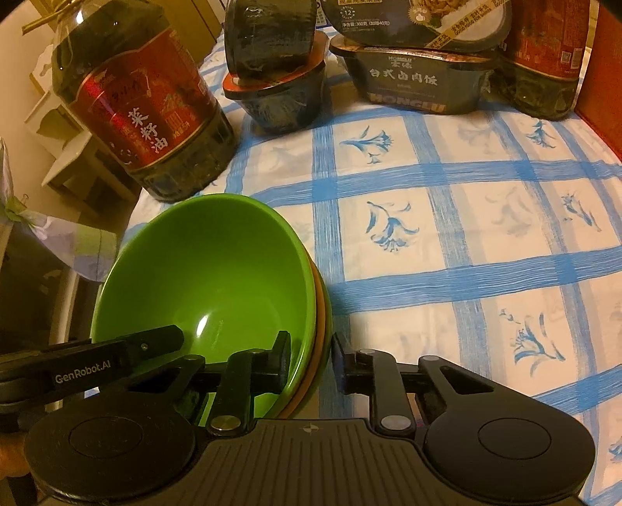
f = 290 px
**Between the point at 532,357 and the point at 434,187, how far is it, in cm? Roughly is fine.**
Somewhere around 18 cm.

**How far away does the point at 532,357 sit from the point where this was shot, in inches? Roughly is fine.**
7 in or so.

